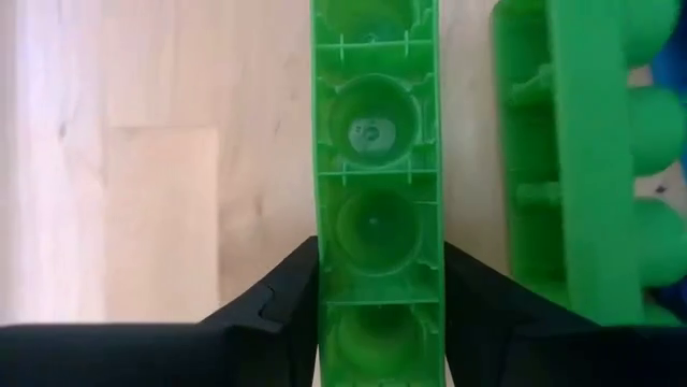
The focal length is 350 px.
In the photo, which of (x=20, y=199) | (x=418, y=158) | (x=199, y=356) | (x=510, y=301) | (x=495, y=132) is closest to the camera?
(x=199, y=356)

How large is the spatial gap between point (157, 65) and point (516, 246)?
0.141 meters

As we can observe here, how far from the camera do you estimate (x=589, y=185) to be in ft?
0.263

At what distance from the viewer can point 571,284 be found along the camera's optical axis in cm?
8.0

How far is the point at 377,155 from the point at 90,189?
0.370 ft

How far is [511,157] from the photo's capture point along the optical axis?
0.111 metres

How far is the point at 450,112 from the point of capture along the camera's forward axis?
115 millimetres

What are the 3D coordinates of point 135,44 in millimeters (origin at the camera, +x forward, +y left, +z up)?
(128, 79, 57)

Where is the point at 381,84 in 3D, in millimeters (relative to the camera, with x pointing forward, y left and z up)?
(90, -9, 29)

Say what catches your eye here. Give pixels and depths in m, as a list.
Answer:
- outer long green brick (376, 129): 0.093 m

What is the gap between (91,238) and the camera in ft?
0.431

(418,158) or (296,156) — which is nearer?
(418,158)

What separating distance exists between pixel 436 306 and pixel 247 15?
115 millimetres

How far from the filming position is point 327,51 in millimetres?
89

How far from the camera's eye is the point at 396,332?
3.48 inches

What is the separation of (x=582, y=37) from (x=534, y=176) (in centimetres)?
4.3

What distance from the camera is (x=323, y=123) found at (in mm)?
91
